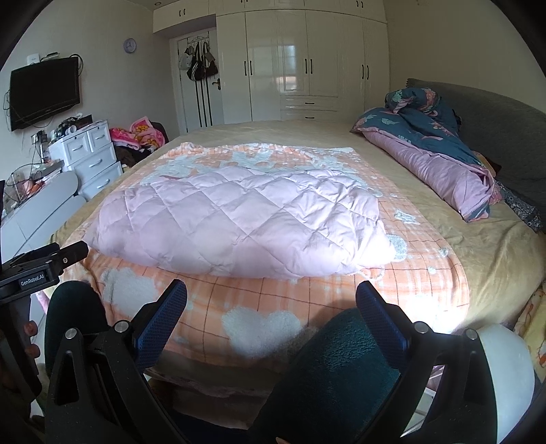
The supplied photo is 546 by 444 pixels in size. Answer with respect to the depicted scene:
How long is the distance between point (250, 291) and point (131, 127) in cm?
265.5

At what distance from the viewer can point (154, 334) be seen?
70mm

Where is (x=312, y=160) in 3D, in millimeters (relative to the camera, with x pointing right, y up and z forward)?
(164, 256, 795)

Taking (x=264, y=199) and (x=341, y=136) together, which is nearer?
(x=264, y=199)

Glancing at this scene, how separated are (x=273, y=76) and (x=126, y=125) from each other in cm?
200.4

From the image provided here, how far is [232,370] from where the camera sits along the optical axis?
0.289 meters

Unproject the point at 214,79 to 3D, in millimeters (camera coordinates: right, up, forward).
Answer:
(-918, 2329, 2680)

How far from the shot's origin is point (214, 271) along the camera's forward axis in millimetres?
300

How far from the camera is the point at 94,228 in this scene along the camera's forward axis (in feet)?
1.048

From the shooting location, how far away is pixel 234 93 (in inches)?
96.86

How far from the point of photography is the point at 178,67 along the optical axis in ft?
8.377

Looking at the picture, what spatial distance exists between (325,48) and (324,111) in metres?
0.961

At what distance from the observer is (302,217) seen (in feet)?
1.072

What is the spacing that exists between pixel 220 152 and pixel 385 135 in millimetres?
870

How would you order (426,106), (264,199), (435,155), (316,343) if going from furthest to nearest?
(426,106)
(435,155)
(264,199)
(316,343)

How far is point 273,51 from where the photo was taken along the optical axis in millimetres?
2077

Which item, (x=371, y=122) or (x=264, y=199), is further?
(x=371, y=122)

